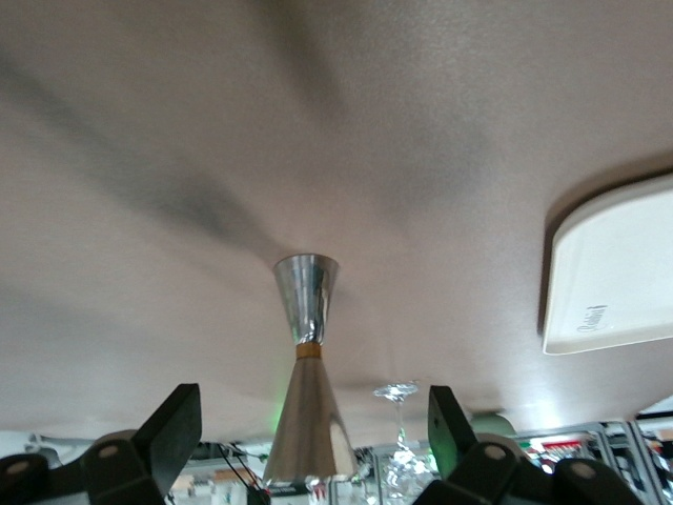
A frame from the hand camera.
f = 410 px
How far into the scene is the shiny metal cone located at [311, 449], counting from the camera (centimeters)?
18.4 cm

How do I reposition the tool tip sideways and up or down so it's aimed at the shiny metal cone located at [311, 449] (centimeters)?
Left by 0.2 cm, then down by 2.7 cm

